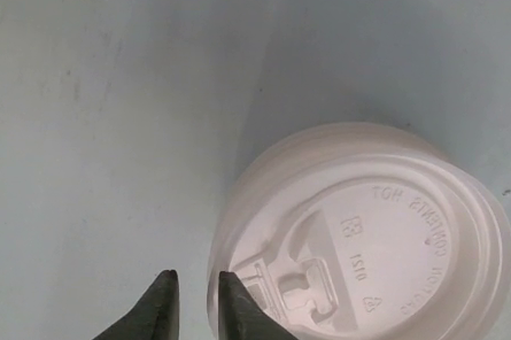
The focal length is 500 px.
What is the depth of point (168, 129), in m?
0.186
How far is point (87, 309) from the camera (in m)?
0.235
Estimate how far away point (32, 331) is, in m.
0.247
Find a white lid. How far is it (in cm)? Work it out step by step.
Pixel: (363, 238)
Endpoints: (225, 210), (509, 285)
Apparent size = √((509 − 225)² + (285 − 210)²) = 294 px
Physical size ≈ 9.3 cm
Depth = focal length × physical size ÷ apparent size = 500 × 9.3 ÷ 294 = 15.8 cm
